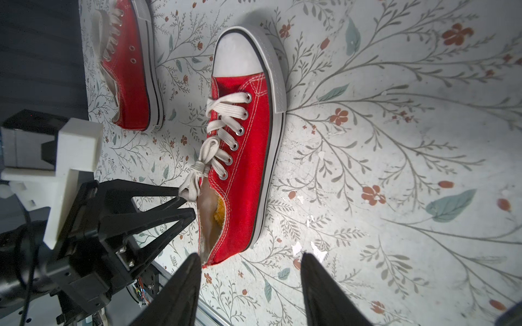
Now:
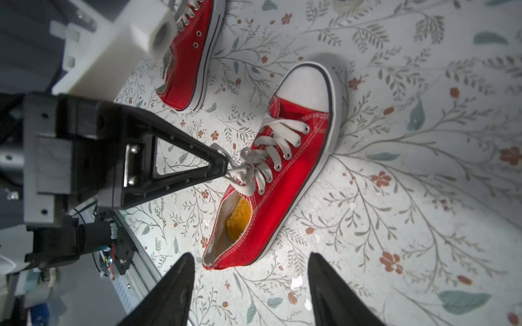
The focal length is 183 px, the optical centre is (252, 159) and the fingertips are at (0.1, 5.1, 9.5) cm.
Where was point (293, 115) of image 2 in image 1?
[231, 89]
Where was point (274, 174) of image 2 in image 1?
[232, 154]
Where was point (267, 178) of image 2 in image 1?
[225, 161]
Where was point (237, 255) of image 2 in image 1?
[228, 244]
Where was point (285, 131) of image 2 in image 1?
[227, 108]
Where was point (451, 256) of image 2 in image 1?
[426, 165]
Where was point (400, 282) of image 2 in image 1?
[386, 211]
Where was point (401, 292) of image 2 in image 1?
[391, 220]
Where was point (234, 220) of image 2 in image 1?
[221, 212]
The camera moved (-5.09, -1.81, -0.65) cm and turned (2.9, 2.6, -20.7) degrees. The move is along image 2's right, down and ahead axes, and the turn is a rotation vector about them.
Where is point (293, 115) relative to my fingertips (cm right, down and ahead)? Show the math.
In image 1: (231, 89)
Lens distortion: small
Corrected for the turn = (231, 89) rotated by (-2.9, -2.6, 20.7) degrees = (247, 95)
Parallax in x = 247 - 293 = -46 px
Pixels from centre = 247 - 252 = -5 px
Depth = (focal length * move right - pixels from centre * move ahead) / parallax = (183 * (-5.09) - (-5) * (-0.65)) / (-46) = (-931.47 - 3.25) / (-46) = -934.72 / (-46) = 20.3 cm
Right of the camera ~ 4.5 cm
Down from the camera ~ -4.6 cm
From the fingertips = (right, down, depth) - fingertips = (4.5, -4.6, 20.3) - (0.1, 5.1, 9.5) = (4.4, -9.7, 10.8) cm
Between the fingers? no
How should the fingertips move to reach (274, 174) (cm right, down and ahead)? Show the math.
In image 1: (232, 154)
Lens distortion: small
Corrected for the turn = (232, 154) rotated by (-2.9, -2.6, 20.7) degrees = (225, 155)
Parallax in x = 225 - 274 = -49 px
Pixels from centre = 225 - 252 = -27 px
Depth = (focal length * move right - pixels from centre * move ahead) / parallax = (183 * (-5.09) - (-27) * (-0.65)) / (-49) = (-931.47 - 17.55) / (-49) = -949.02 / (-49) = 19.4 cm
Right of the camera ~ 2.3 cm
Down from the camera ~ 1.4 cm
From the fingertips = (right, down, depth) - fingertips = (2.3, 1.4, 19.4) - (0.1, 5.1, 9.5) = (2.2, -3.7, 9.9) cm
Between the fingers? no
